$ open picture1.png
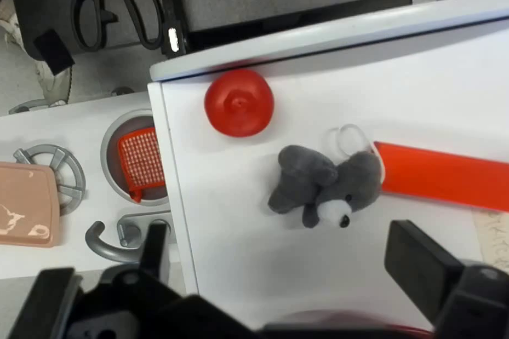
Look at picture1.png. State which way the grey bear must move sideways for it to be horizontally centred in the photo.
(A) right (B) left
B

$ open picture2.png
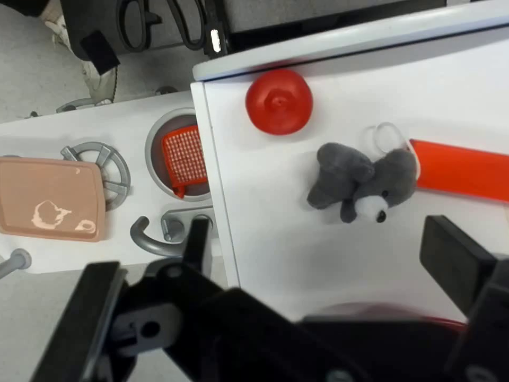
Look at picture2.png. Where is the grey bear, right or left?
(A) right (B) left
A

